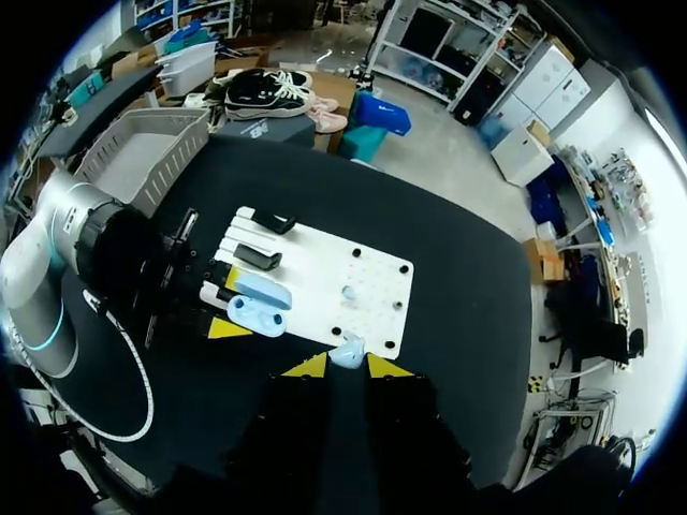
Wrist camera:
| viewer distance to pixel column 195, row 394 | 23 centimetres |
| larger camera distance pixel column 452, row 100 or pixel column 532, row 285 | Pixel column 452, row 100 |
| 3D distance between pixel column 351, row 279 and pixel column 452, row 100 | 312 centimetres |
